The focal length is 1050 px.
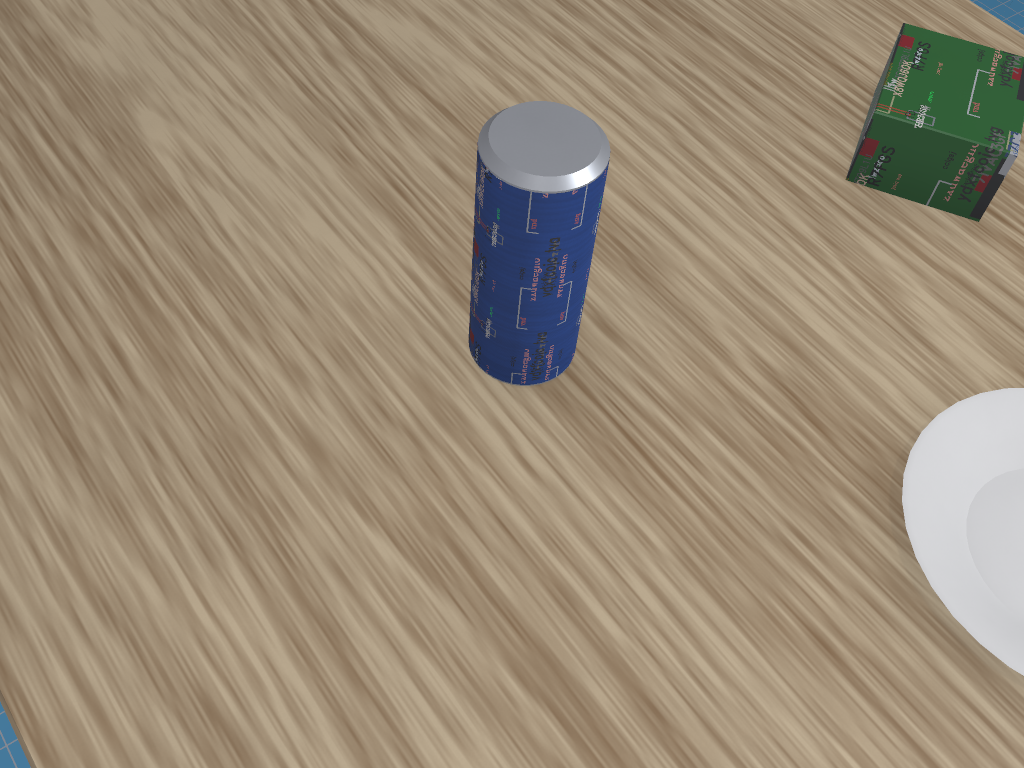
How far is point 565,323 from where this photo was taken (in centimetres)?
47.4

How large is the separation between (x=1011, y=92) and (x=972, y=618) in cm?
31.9

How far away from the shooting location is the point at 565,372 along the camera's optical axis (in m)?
0.514

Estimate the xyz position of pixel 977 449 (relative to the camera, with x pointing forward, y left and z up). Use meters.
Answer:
(0.489, -0.217, -0.031)

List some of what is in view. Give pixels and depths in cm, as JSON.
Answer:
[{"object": "box", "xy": [942, 123], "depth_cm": 56.8}]

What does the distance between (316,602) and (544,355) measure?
0.151 m

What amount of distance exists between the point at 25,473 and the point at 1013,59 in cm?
57.3

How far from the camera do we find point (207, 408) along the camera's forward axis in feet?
1.603

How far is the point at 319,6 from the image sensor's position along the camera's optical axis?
0.680 m

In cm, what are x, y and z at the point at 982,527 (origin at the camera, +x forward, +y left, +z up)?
(47.2, -21.2, -6.5)

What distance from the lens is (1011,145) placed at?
0.561m

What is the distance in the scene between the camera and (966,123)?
0.569 meters

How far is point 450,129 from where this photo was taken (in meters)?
0.616

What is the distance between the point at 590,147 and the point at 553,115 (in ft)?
0.076

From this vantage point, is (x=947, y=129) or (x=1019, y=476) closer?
(x=1019, y=476)

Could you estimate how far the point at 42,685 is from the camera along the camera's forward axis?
40.7cm

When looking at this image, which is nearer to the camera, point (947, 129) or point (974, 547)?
point (974, 547)

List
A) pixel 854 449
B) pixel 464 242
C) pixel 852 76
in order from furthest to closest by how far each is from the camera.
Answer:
pixel 852 76 > pixel 464 242 > pixel 854 449
